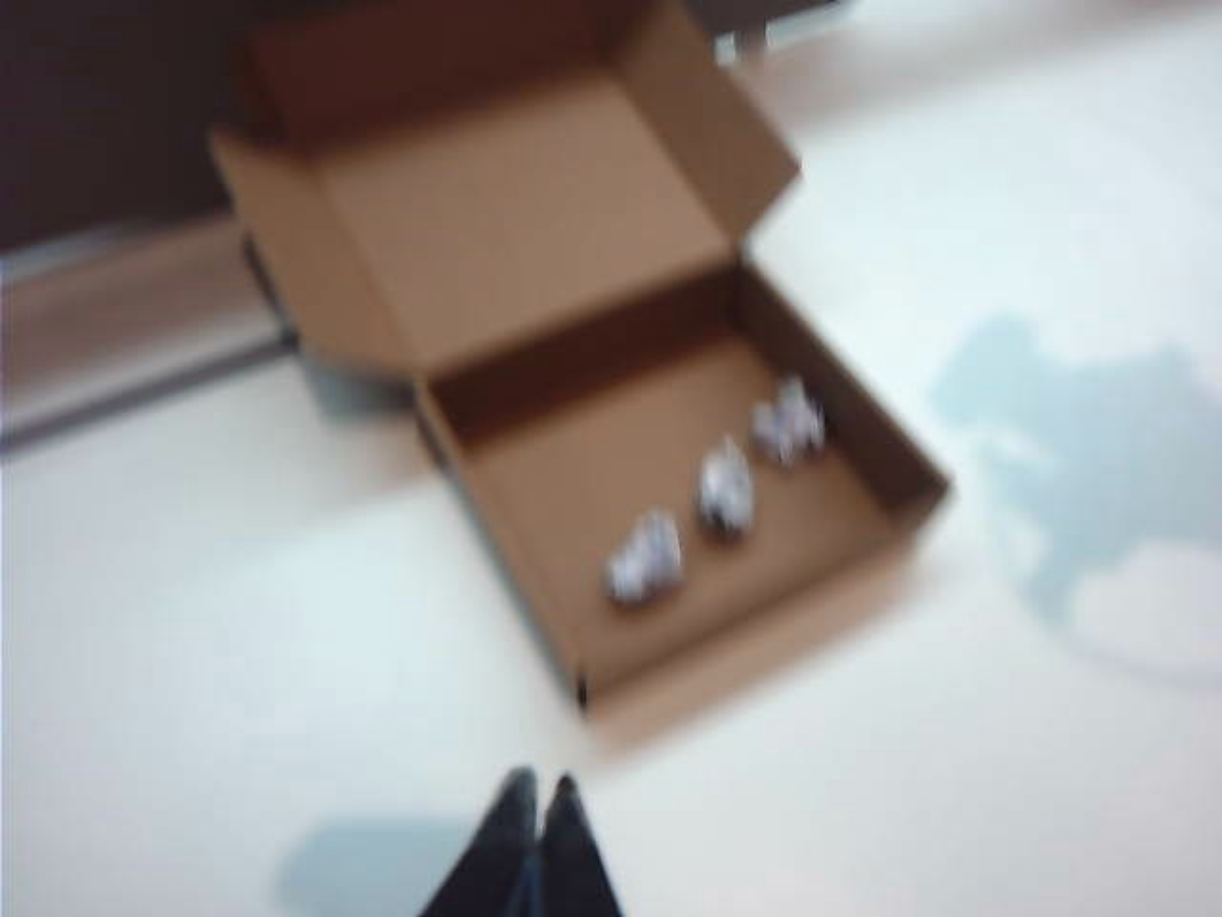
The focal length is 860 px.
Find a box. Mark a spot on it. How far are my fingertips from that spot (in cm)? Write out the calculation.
Where the fingertips would meet: pixel (542, 808), depth ≈ 9.5 cm
Box: pixel (499, 199), depth ≈ 49.8 cm
Ahead = object depth − fingertip depth = 49.8 − 9.5 = 40.3 cm
Right of the fingertips ≈ -6.4 cm
Down from the fingertips ≈ -18.8 cm
Total distance = √(ahead² + right² + down²) = √(40.3² + (-6.4)² + (-18.8)²) = 44.9 cm
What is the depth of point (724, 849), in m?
0.389
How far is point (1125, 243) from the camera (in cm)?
58.8
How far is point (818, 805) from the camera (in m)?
0.399
